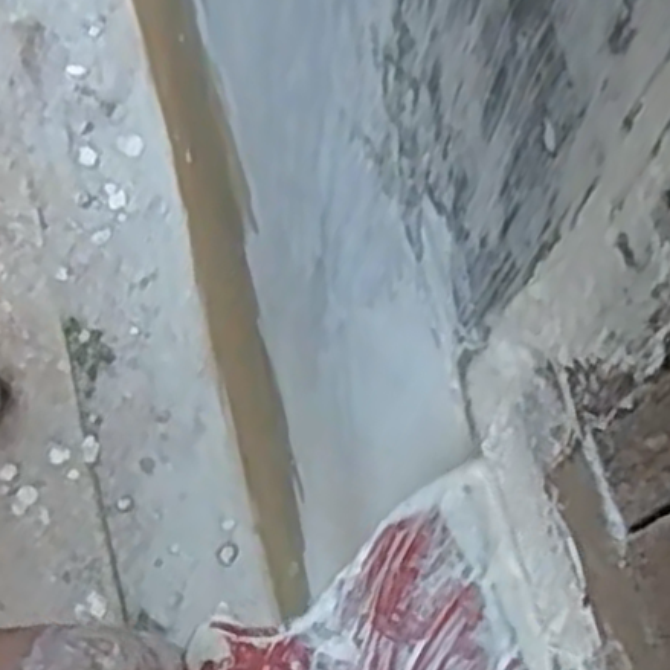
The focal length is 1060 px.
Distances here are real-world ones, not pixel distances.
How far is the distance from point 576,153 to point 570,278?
25 mm

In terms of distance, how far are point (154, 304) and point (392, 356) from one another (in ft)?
2.639

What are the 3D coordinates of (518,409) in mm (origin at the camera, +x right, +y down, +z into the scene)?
(41, 17, 244)

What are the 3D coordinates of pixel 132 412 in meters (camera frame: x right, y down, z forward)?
(-0.204, 0.078, 1.054)

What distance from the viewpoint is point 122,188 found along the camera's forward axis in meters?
1.156

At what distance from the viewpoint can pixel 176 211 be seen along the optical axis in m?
1.141

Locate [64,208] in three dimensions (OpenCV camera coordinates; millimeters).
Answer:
(-289, -134, 1144)

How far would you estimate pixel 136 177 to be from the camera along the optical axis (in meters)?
1.161

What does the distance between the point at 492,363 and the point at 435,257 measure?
0.113 ft

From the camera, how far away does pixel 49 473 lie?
102.3 cm

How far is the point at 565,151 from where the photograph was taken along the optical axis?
7.55 inches

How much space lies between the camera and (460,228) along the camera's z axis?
24.8 cm

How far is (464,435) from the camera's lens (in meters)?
0.271

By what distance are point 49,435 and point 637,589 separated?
91.0 cm

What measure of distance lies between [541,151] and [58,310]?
0.960m

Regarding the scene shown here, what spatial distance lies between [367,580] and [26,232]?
3.094ft

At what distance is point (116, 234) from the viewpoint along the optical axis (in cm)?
113.6

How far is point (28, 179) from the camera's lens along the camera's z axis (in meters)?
1.151
